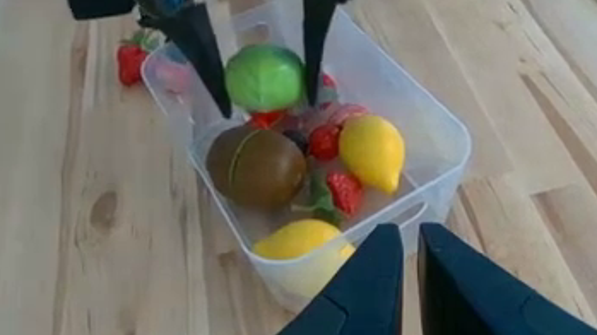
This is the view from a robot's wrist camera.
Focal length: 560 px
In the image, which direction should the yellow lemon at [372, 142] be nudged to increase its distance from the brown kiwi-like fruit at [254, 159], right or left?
right
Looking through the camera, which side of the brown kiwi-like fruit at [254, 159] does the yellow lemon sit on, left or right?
right
